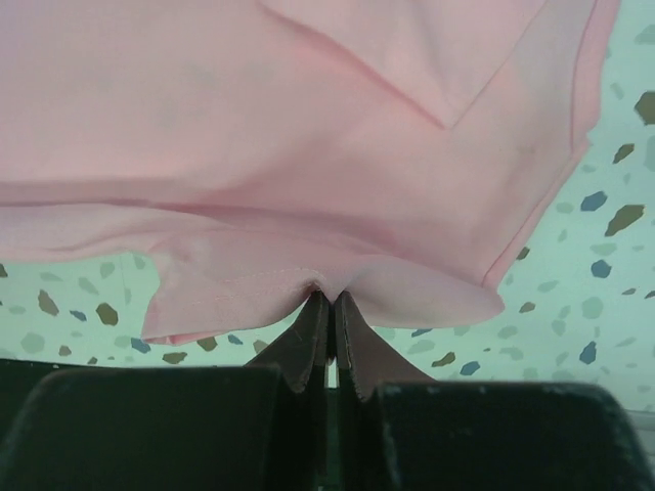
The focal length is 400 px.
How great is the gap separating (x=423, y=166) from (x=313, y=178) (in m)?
0.065

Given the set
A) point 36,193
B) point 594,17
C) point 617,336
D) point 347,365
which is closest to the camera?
point 347,365

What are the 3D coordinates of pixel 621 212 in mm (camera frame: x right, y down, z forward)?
(179, -25, 249)

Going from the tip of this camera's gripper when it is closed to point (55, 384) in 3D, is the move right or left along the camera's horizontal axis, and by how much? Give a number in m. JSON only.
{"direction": "left", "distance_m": 0.022}

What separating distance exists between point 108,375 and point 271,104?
207 millimetres

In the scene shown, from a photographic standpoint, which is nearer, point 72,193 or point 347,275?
point 347,275

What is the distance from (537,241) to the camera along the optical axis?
0.846 ft

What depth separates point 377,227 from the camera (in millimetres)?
249

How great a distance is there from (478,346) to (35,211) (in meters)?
0.304

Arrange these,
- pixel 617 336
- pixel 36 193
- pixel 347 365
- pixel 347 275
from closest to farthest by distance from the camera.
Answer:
pixel 347 365 → pixel 347 275 → pixel 36 193 → pixel 617 336

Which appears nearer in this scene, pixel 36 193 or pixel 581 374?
pixel 36 193

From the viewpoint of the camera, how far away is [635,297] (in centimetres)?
27.7

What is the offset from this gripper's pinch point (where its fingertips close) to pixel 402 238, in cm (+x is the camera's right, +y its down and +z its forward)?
(4.3, -2.6, 10.4)

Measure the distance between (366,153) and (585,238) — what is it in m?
0.153

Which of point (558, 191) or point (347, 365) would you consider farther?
point (558, 191)

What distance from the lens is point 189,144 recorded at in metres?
0.228

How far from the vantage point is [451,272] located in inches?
10.36

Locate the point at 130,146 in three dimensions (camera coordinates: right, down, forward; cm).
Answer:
(-11.7, -6.0, 22.8)

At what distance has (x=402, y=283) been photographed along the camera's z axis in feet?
0.474

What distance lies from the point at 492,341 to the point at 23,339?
0.342m

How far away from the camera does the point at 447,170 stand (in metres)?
0.236

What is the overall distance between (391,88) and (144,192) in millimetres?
155

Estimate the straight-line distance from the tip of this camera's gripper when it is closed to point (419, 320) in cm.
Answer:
3.6

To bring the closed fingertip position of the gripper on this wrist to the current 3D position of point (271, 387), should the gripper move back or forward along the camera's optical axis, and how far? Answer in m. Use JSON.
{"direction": "back", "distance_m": 0.113}

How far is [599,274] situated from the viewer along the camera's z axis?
0.269 m

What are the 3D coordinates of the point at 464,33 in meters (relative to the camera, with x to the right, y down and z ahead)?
(0.066, -0.112, 0.204)

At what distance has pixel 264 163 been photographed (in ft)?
0.765
